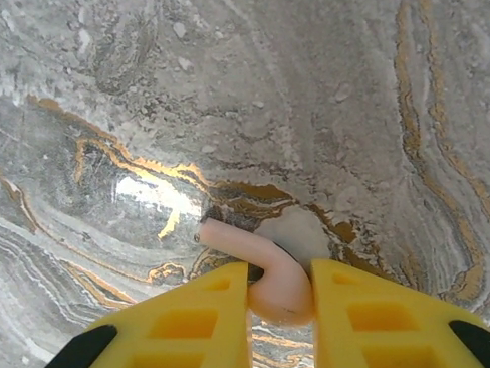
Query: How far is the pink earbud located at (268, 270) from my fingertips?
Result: The pink earbud located at (268, 270) is located 0.2 in from the end effector's fingertips.
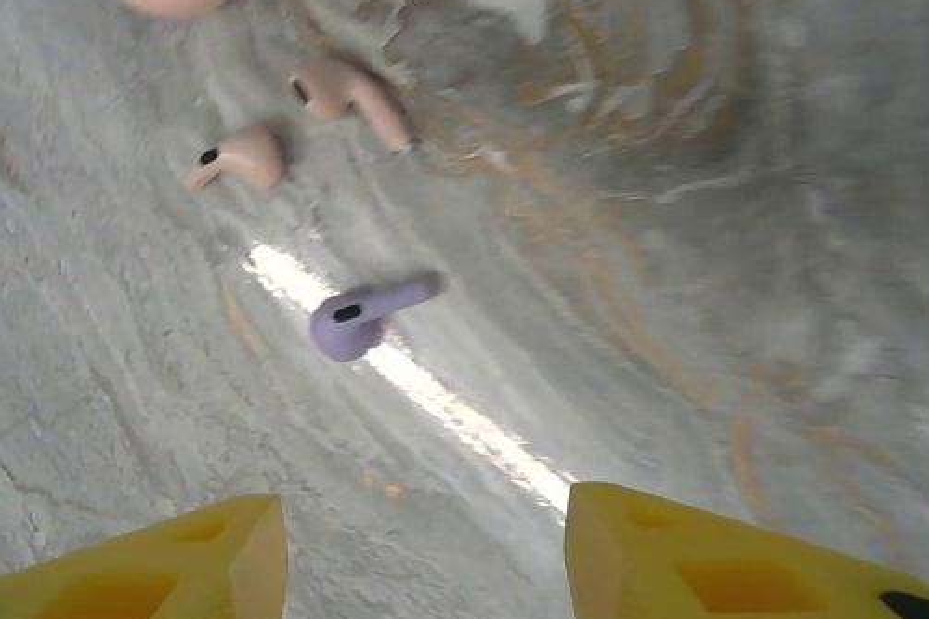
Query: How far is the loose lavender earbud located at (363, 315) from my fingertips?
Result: The loose lavender earbud located at (363, 315) is located 3.2 in from the end effector's fingertips.
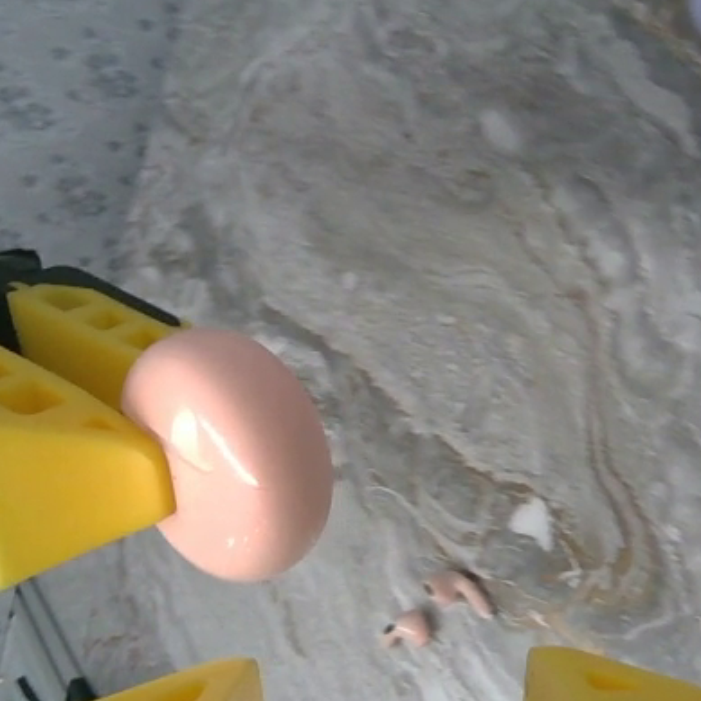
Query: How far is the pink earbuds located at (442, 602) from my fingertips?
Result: The pink earbuds located at (442, 602) is located 8.2 in from the end effector's fingertips.
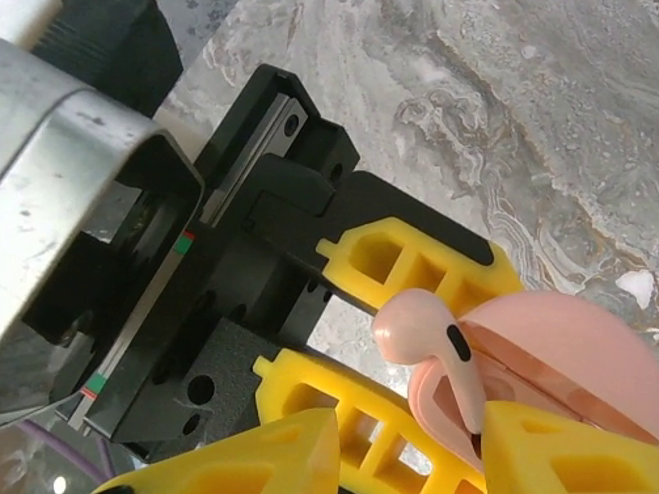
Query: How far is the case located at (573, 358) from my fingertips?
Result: The case located at (573, 358) is located 1.3 in from the end effector's fingertips.
